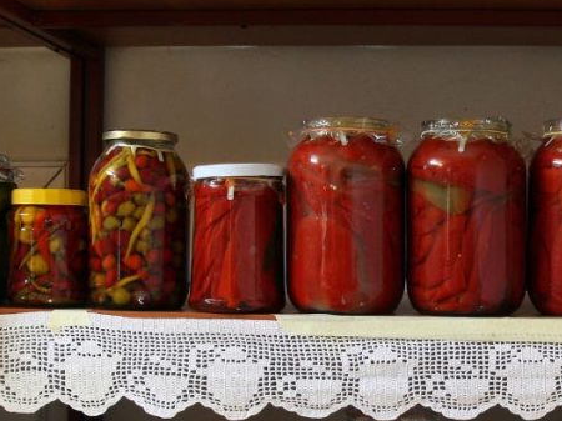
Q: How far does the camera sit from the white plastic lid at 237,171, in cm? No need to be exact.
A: 129 cm
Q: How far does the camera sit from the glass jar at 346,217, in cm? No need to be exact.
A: 125 cm
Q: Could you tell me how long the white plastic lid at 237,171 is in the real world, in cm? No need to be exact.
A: 10 cm
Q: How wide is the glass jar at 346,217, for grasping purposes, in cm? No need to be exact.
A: 12 cm
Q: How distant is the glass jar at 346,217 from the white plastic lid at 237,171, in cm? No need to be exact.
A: 14 cm
